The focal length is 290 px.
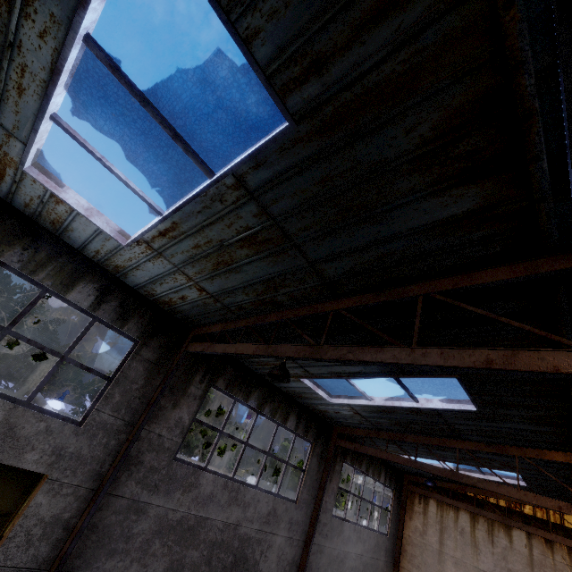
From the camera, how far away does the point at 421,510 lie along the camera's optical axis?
15.3m

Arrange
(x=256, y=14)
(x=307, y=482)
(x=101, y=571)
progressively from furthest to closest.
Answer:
(x=307, y=482) → (x=101, y=571) → (x=256, y=14)

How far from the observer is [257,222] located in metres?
4.31

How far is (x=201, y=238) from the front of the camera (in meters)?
4.96

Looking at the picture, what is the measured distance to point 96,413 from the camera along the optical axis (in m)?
6.36

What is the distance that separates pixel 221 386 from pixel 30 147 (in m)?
7.00

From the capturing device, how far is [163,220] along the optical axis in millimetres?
4809

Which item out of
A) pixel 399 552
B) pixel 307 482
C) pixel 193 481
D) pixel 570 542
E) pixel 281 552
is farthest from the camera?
pixel 399 552

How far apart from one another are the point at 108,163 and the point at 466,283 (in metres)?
5.48

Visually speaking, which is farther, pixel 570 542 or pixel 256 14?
pixel 570 542

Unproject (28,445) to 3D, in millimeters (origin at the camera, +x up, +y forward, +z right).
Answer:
(-3075, 5512, -4969)

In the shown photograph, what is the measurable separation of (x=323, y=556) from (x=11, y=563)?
10.2 metres

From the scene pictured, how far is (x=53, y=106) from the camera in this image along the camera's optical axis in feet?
12.4

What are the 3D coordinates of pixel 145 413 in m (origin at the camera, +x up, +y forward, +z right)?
(-3.10, 6.97, -3.43)

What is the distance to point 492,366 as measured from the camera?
3090 millimetres

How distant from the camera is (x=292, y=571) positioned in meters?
9.79

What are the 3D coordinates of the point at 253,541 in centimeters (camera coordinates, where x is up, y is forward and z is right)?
(-788, 883, -101)

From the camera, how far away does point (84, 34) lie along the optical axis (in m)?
2.99

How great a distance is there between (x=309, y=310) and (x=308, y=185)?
2639mm

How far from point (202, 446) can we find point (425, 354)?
102ft

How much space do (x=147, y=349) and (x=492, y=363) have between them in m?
7.18

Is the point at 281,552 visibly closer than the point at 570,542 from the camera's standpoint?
Yes

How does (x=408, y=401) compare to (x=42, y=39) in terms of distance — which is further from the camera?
(x=408, y=401)
